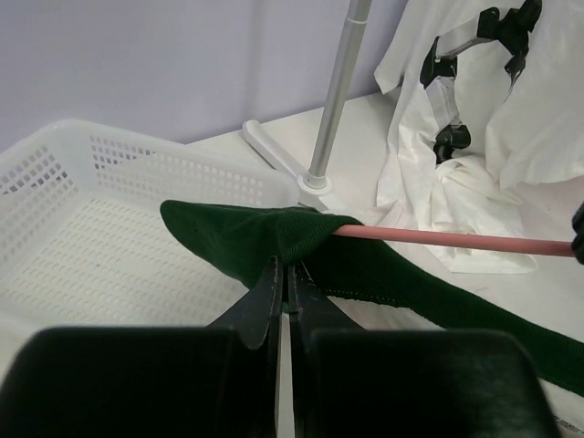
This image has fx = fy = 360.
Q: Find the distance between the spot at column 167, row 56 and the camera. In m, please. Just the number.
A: 0.501
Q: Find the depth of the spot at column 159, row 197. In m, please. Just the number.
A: 0.498
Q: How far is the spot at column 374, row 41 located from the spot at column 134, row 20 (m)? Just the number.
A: 0.441
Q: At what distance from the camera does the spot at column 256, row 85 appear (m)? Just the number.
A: 0.617
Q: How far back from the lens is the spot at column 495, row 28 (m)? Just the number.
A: 0.507
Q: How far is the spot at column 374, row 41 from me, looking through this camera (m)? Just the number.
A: 0.686
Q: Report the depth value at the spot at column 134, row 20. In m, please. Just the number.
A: 0.450
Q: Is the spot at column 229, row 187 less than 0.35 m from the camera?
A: No
